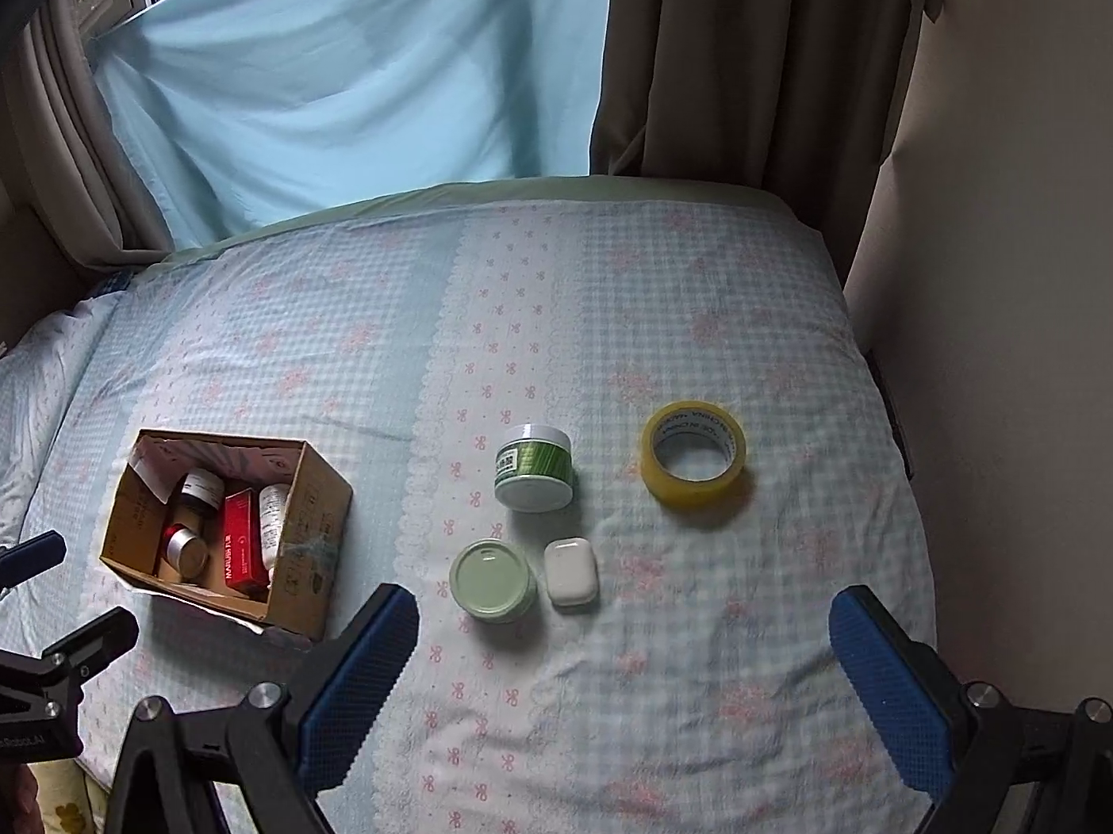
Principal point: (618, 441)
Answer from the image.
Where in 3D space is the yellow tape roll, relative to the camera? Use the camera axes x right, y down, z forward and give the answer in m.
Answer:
(0.065, -0.035, 0.461)
